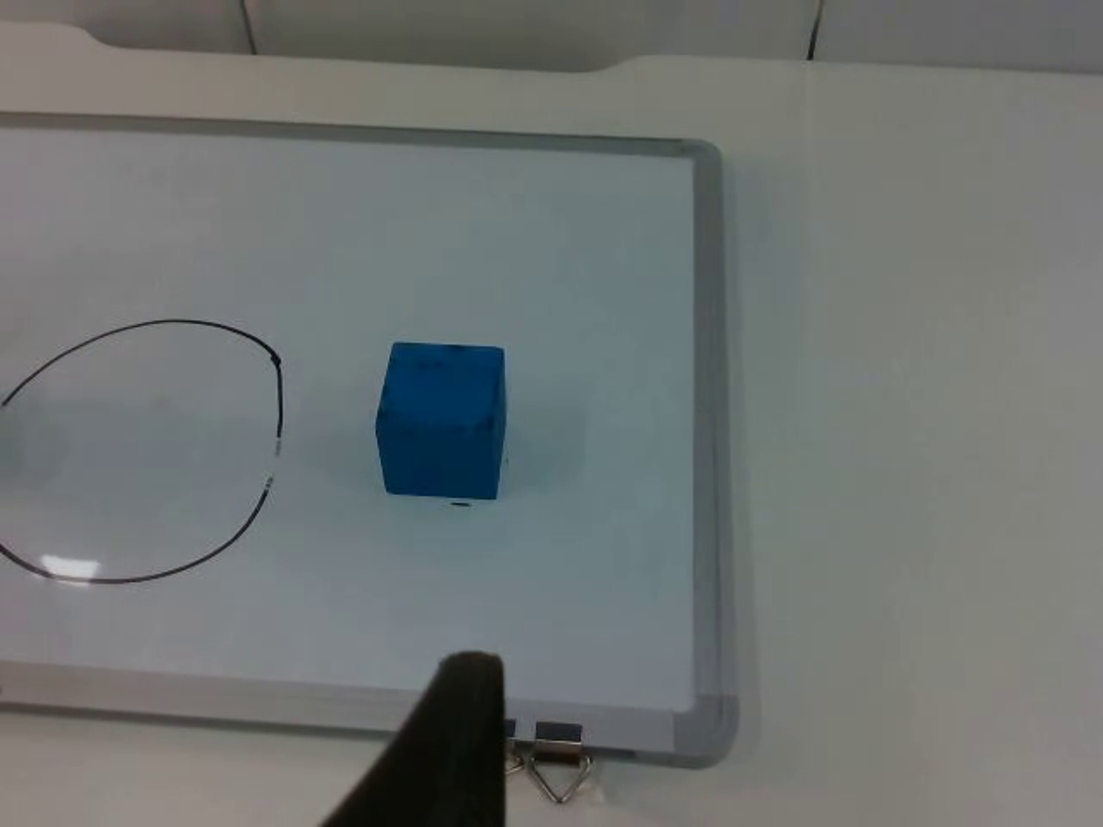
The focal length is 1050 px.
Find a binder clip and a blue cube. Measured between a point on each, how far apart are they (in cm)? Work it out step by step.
Binder clip: pixel (557, 758), depth ≈ 39.4 cm
Blue cube: pixel (443, 421), depth ≈ 43.1 cm
Difference across the image ≈ 13.5 cm
Depth difference = 43.1 - 39.4 = 3.7 cm
Straight-line distance = √(difference across the image² + depth difference²) = √(13.5² + 3.7²) = 14.0 cm
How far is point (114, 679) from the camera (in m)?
0.42
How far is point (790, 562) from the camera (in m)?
0.45
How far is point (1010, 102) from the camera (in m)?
0.66
